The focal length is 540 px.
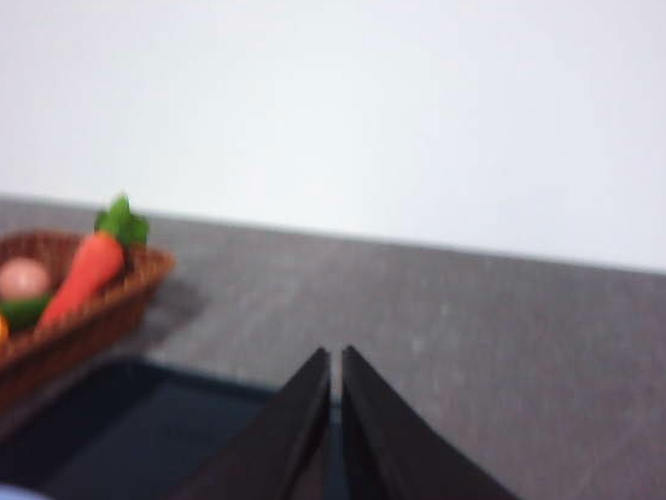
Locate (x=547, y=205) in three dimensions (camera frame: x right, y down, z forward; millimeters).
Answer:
(275, -57, 698)

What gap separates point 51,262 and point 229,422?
1.018ft

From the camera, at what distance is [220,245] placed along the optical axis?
740 millimetres

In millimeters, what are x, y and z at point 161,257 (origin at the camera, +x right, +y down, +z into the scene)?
(-165, 7, 524)

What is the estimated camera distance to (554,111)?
25.73 inches

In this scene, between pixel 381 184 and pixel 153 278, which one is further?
pixel 381 184

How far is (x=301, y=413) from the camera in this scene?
0.090 meters

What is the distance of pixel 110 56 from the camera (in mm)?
783

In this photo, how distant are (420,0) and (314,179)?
10.63 inches

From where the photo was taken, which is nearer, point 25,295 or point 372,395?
point 372,395

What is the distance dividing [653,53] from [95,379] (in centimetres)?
65.5

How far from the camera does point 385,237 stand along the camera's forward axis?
0.775 metres

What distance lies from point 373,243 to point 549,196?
9.35 inches

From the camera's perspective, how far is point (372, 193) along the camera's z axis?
2.486 ft

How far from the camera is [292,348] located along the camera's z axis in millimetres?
488

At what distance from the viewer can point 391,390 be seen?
0.321 ft

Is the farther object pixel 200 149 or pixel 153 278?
pixel 200 149
